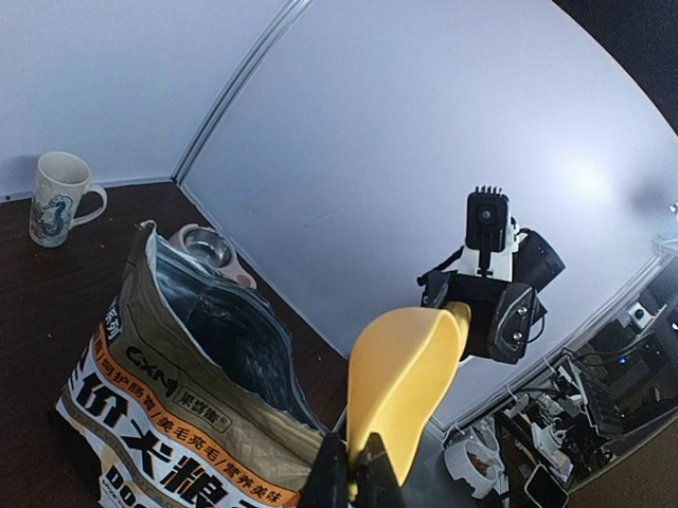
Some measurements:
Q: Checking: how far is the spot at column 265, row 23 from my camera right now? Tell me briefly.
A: Roughly 28 in.
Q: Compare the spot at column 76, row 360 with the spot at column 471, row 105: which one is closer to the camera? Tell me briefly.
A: The spot at column 76, row 360, I think.
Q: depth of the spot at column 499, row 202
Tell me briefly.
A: Roughly 11 in.
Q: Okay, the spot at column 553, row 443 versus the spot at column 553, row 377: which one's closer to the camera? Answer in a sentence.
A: The spot at column 553, row 377 is closer.
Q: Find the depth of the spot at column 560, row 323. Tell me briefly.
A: 28 in.
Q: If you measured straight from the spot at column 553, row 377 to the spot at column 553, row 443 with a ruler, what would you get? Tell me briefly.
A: Roughly 26 in.
